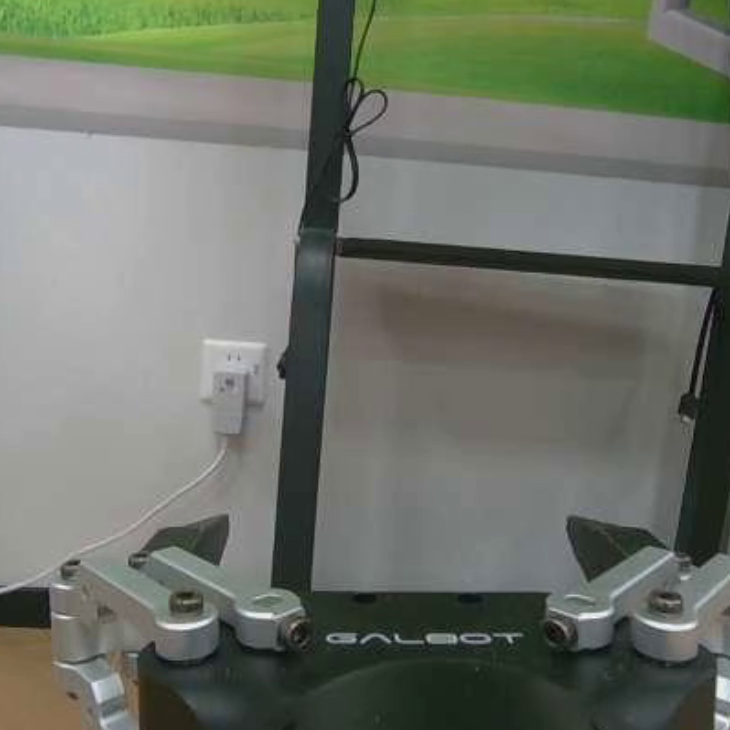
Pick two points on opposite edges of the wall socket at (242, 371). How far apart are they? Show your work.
Real size ≈ 8.6 cm
Endpoints: (202, 368), (266, 374)
Apparent size = √((266 - 202)² + (374 - 368)²) = 64 px
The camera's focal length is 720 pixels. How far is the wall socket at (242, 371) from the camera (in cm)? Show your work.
Distance from the camera = focal length × real size / apparent size = 720 × 8.6 / 64 = 96.8 cm
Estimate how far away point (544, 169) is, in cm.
96.0
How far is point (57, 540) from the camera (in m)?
1.010
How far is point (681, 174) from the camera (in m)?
0.976
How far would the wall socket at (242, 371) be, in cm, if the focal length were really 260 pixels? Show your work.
Distance from the camera = focal length × real size / apparent size = 260 × 8.6 / 64 = 34.9 cm
